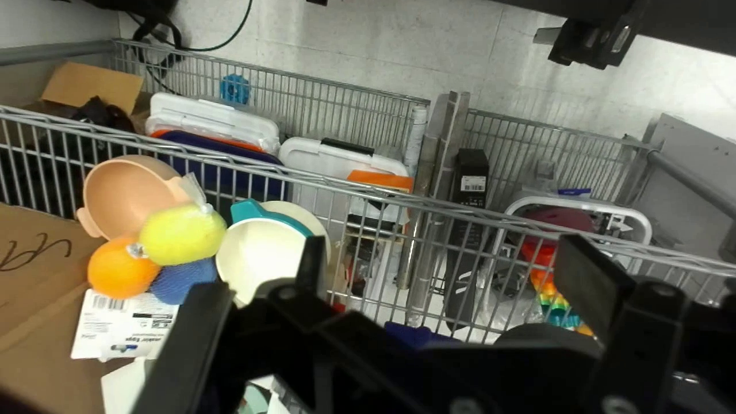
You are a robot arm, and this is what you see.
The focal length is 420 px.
Prompt: Tell me the distance from the camera to point (584, 202). Answer in metres. Reply in plain English.
Response: Looks like 0.890 meters.

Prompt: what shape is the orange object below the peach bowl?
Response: Round, like a ball

Prompt: Where along the depth axis is the pinkish-tan bowl seen at (123, 192), counting from the camera? Answer in metres. Reply in plain English.
Response: 0.512 meters from the camera.

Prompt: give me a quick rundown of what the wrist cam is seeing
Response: A wire basket or rack holds a mix of items, including lidded plastic containers, a long black box and some colorful things on the right. In front of it on the left are bowls, a few bright rounded objects and brown cardboard. Dark gripper parts block much of the bottom of the view.

Prompt: Does the camera see point (659, 217) at a greater distance than the pack seen at (183, 234)?
Response: Yes.

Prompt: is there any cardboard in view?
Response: Yes, on the left

Prompt: I want to know how far the pinkish-tan bowl seen at (123, 192) is from the pack seen at (183, 234). Answer in metres. Reply in plain English.
Response: Roughly 0.152 meters.

